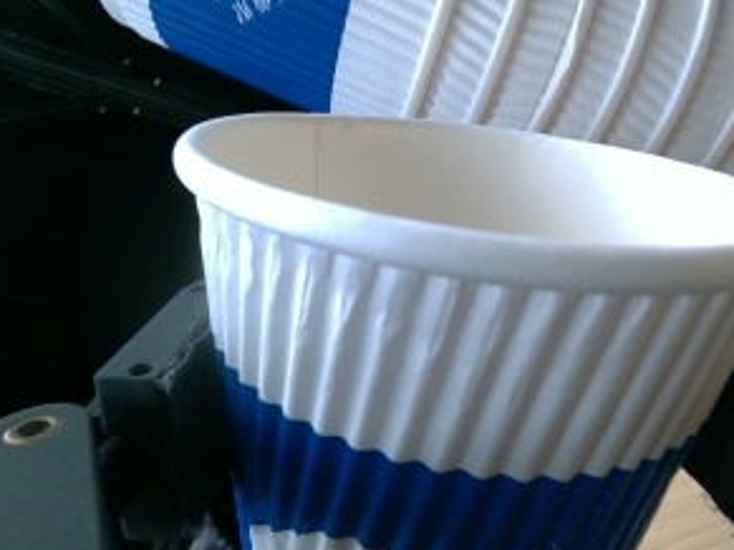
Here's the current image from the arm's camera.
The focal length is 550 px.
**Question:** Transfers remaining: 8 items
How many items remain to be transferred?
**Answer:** 8 items

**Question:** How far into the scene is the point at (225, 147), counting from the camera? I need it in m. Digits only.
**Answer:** 0.083

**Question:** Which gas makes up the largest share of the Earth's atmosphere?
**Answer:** Nitrogen

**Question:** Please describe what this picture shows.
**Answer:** A white and blue ribbed paper cup stands upright beside dark gripper parts, with another ribbed white and blue item behind it.

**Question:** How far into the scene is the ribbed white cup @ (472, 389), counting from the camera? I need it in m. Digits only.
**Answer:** 0.052

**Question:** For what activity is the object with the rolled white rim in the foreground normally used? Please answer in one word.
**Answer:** Drinking

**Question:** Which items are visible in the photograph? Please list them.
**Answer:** Ribbed cups, dark gripper parts, light wooden surface

